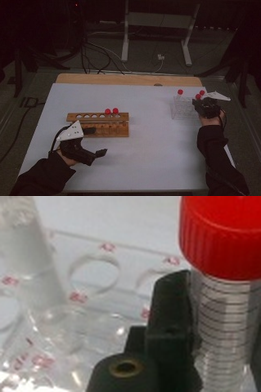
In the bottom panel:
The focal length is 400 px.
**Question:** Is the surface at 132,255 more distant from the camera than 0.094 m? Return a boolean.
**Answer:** True

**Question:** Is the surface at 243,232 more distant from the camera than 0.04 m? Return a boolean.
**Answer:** True

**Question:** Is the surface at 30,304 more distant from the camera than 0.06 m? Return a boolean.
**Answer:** True

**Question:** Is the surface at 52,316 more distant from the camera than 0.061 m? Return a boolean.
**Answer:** True

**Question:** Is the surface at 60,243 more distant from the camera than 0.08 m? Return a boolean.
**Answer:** True

